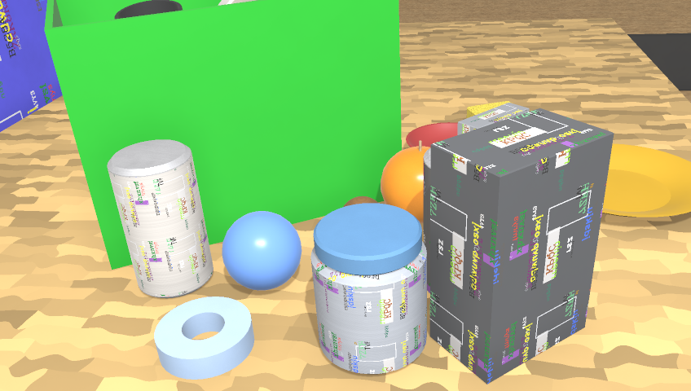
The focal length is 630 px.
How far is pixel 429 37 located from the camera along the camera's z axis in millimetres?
1264

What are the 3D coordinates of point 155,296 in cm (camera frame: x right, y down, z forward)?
(-16.1, 8.5, 52.9)

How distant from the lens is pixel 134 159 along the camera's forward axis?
0.49 m

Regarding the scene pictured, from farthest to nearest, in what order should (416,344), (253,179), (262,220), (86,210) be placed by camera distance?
(86,210), (253,179), (262,220), (416,344)

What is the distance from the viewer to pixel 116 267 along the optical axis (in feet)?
1.90

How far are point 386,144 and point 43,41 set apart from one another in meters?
0.68

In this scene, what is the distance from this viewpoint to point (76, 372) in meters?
0.46

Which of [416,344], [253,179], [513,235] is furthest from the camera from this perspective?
[253,179]

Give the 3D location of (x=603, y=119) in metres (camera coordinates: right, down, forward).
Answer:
(0.341, -0.101, 0.829)

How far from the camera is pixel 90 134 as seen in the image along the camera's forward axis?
521 millimetres

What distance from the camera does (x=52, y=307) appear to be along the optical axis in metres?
0.53

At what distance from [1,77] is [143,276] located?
0.58 meters

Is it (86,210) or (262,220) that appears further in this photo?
(86,210)

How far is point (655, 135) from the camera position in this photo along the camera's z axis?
0.77 m

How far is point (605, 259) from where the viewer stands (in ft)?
1.79

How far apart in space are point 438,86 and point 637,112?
0.959 ft

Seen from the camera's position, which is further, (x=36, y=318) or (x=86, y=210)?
(x=86, y=210)

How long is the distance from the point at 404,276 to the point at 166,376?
0.19 meters

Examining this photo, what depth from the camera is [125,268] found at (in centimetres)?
57.9

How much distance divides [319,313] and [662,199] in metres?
0.39

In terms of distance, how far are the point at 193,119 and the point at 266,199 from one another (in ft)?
0.36

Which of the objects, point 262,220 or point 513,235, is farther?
point 262,220

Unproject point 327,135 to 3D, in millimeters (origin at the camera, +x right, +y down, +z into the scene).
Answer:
(-17, -58, 606)
